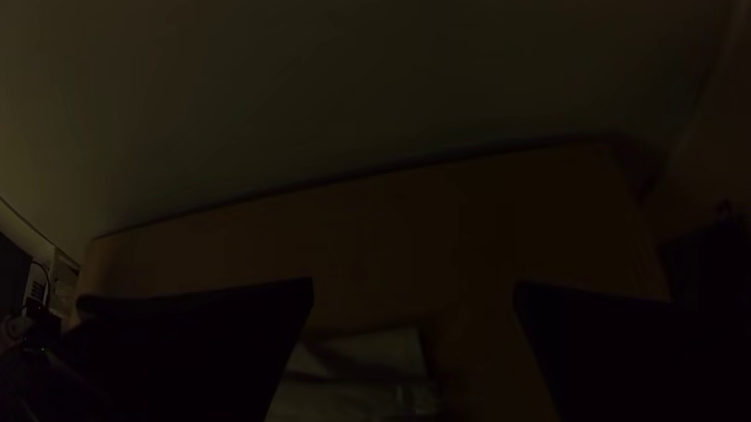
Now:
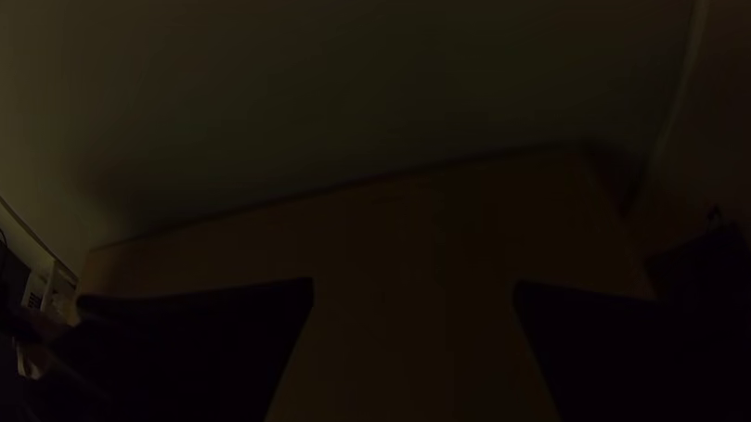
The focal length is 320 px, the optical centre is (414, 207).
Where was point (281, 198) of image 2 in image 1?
[288, 186]
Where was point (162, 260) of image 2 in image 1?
[164, 252]
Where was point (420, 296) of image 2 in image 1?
[442, 304]
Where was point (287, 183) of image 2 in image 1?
[294, 170]
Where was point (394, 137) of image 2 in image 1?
[414, 125]
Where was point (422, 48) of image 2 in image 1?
[450, 31]
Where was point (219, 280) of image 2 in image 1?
[225, 278]
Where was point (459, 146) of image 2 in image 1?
[483, 134]
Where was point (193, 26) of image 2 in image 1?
[184, 6]
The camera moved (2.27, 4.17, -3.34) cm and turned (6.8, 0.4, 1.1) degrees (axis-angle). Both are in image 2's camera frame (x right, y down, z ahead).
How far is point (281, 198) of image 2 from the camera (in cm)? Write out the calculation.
Same point in image 1: (288, 186)
Lens distortion: too large to triangulate
Estimated depth ≈ 51.3 cm
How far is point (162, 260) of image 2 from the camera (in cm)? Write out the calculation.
Same point in image 1: (164, 252)
Lens distortion: too large to triangulate
Estimated depth ≈ 45.9 cm
